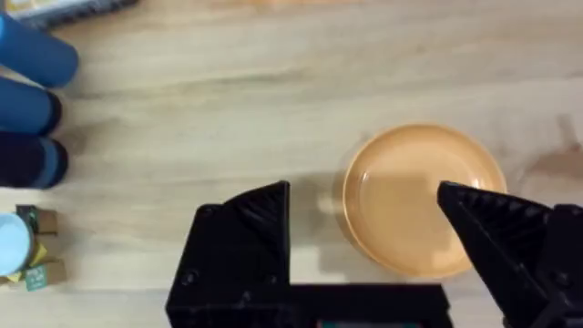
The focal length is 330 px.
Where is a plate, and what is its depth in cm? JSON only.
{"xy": [414, 197], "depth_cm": 39.7}
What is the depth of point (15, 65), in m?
0.43
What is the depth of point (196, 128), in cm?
45.1
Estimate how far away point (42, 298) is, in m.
0.46
